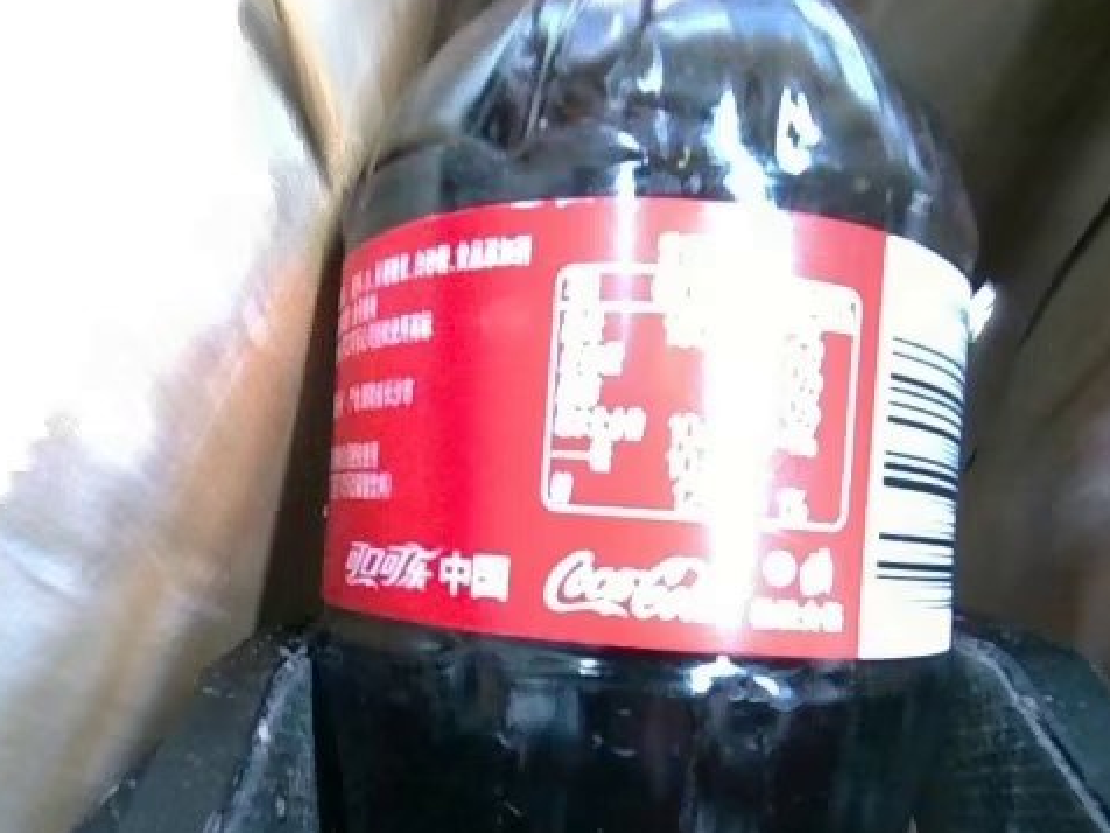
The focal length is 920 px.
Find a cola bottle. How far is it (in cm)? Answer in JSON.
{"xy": [661, 234], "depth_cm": 6.8}
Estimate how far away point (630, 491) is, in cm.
6.7
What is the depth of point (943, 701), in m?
0.079
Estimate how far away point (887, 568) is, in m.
0.073
